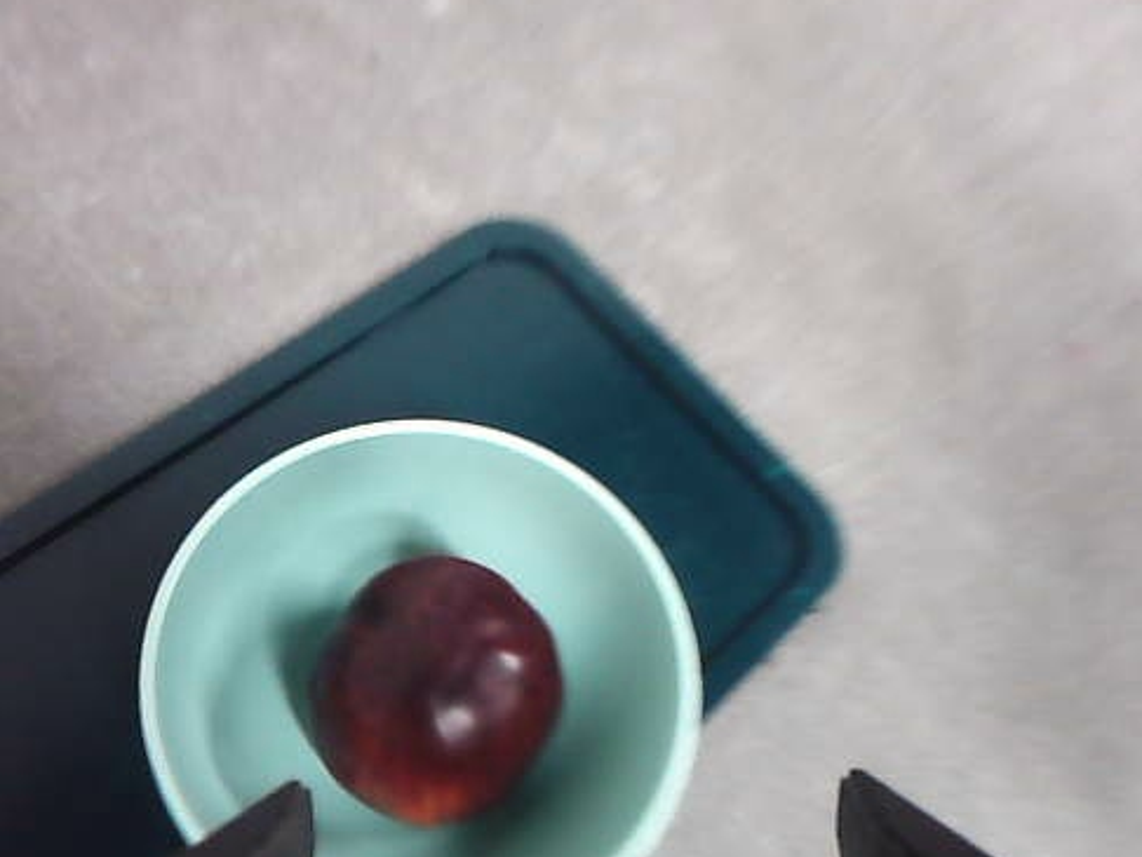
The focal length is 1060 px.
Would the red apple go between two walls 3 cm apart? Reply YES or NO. NO
